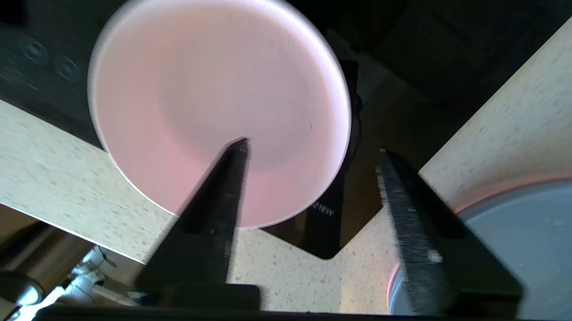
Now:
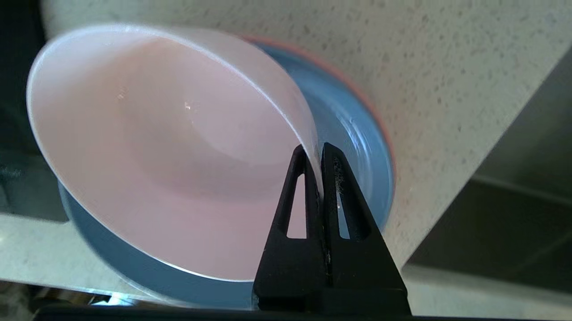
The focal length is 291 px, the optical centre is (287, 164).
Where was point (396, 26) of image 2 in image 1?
out of view
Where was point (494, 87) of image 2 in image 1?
out of view
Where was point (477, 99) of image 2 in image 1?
out of view
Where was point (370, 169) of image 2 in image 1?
out of view
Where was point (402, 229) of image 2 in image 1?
out of view
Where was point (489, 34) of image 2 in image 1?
out of view
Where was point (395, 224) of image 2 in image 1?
out of view
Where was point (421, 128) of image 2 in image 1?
out of view
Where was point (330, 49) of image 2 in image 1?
out of view
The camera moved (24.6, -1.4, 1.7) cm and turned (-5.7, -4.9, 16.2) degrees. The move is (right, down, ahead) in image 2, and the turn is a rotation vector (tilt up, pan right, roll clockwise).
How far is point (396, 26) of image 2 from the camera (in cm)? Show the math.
In image 1: out of view, so can't triangulate
Estimated depth ≈ 16.5 cm
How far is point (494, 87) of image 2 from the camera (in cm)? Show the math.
In image 1: out of view, so can't triangulate
Estimated depth ≈ 18.8 cm
